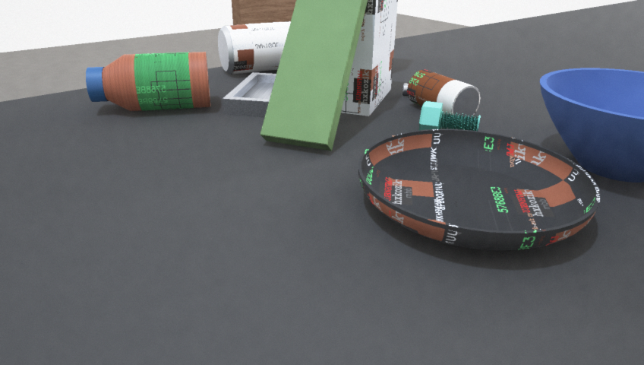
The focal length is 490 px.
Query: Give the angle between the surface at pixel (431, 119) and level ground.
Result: 60 degrees
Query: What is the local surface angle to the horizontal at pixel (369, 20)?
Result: 90 degrees
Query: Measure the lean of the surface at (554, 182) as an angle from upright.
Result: 50 degrees
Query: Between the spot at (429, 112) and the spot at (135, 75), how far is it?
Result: 248mm
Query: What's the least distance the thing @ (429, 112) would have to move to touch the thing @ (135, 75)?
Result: 185mm
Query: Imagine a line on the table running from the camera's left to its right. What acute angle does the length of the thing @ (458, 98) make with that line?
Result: 60 degrees
